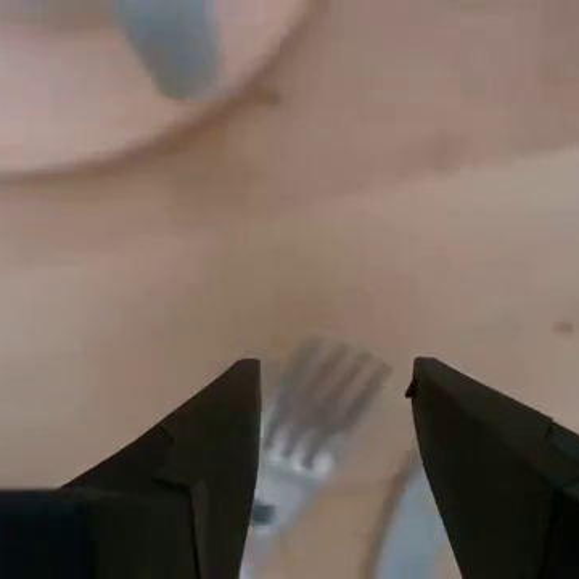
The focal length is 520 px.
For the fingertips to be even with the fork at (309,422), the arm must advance 4.5 cm.
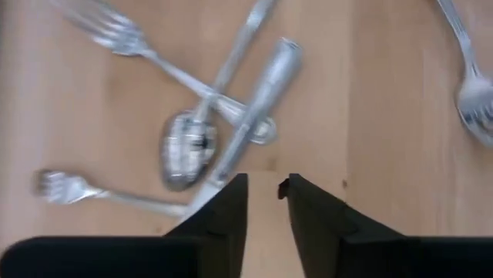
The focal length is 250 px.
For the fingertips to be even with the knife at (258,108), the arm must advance 7.9 cm.
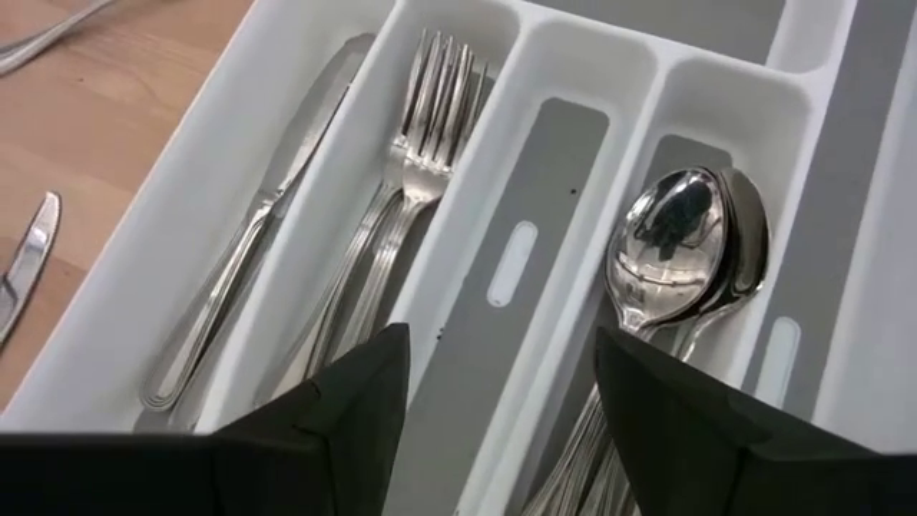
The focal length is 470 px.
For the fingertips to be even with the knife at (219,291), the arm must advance 10.3 cm.
